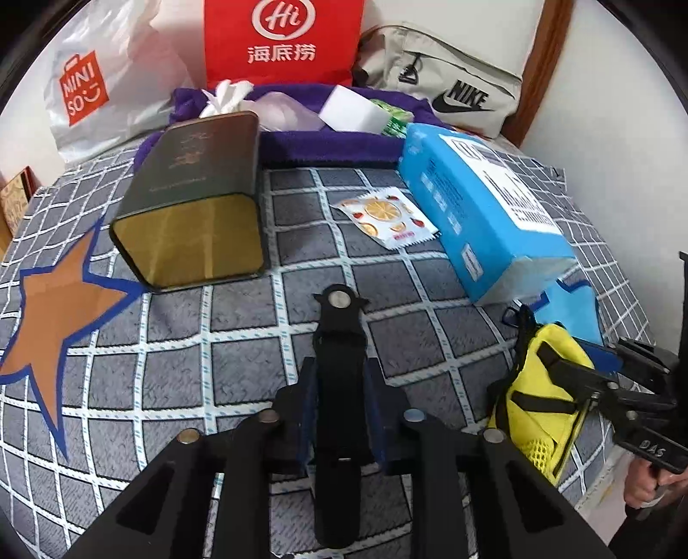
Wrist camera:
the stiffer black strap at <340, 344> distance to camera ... 131 millimetres
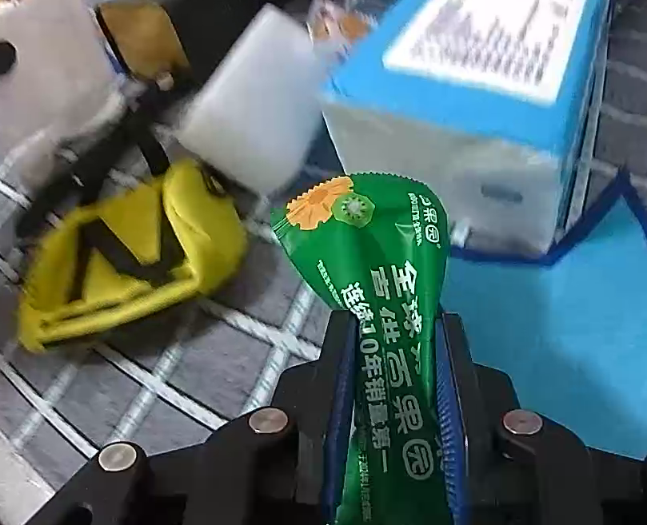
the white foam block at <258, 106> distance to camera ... 197 millimetres
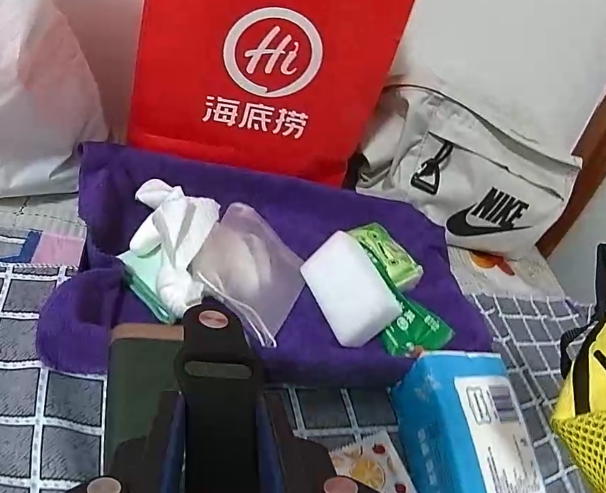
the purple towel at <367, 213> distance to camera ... 462 millimetres
